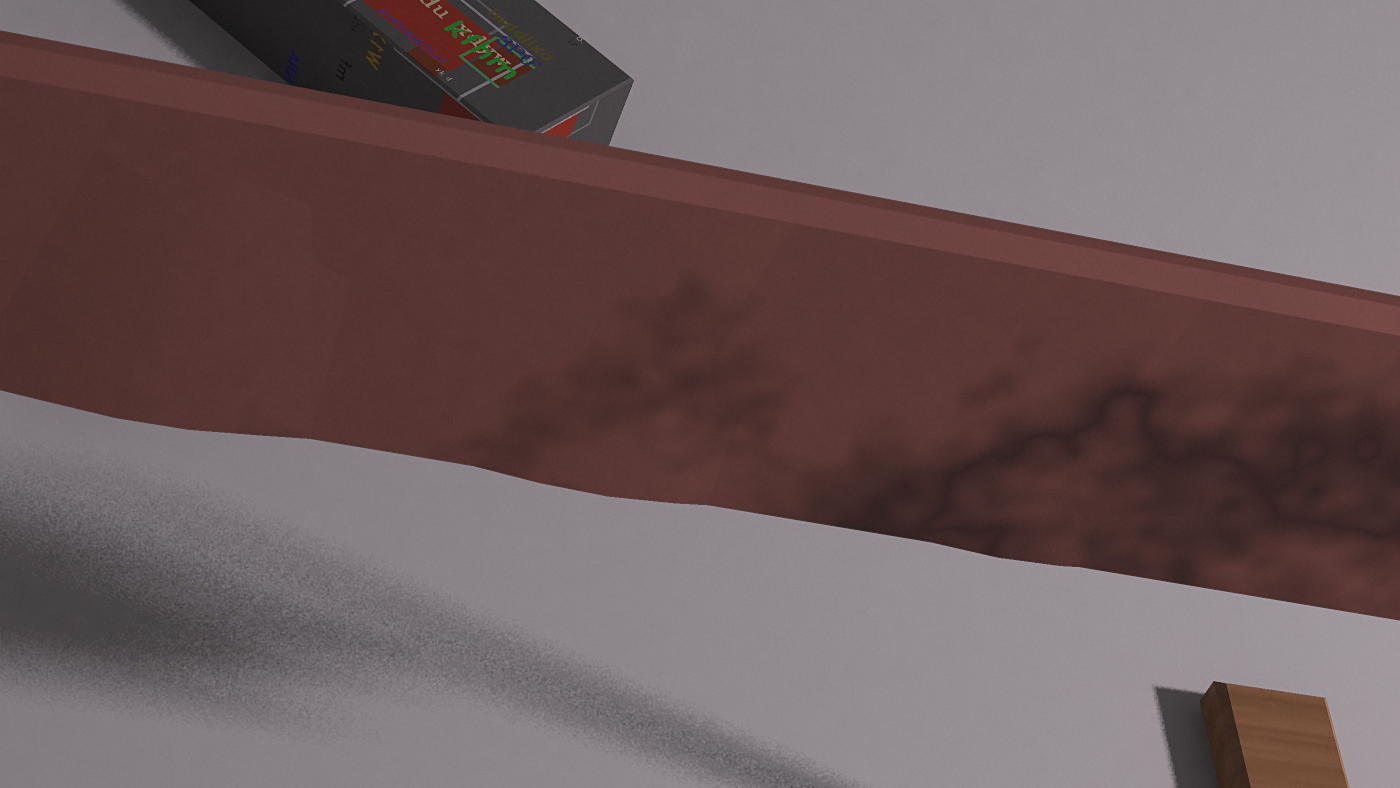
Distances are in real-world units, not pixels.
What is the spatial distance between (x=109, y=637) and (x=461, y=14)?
0.202m

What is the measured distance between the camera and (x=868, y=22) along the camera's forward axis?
2.844ft

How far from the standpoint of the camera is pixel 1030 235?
0.488 meters

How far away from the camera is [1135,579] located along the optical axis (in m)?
0.742

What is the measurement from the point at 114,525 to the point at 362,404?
176 millimetres

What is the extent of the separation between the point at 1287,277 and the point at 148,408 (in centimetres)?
19.2

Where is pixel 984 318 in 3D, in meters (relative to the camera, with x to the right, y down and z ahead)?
(0.047, -0.012, 0.492)

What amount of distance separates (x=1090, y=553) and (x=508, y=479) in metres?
0.202

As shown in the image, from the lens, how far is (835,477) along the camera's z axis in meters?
0.516

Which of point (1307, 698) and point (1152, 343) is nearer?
point (1152, 343)

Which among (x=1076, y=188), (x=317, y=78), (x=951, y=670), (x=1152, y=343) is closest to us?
(x=1152, y=343)

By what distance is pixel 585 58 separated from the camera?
0.758 m

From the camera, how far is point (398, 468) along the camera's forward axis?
692 mm

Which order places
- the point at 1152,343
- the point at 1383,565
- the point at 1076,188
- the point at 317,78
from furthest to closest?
1. the point at 1076,188
2. the point at 317,78
3. the point at 1383,565
4. the point at 1152,343

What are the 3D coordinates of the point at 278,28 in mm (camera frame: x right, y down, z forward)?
(-108, -94, 763)

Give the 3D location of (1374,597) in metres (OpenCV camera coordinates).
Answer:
(0.124, 0.037, 0.549)

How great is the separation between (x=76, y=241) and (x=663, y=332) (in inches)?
3.75

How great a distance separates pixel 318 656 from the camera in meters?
0.647

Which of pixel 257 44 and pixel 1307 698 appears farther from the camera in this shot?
pixel 257 44

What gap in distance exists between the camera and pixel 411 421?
50.0 centimetres

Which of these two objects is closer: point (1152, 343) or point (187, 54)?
point (1152, 343)

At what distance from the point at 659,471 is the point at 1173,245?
0.362m

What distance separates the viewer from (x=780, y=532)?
716 mm
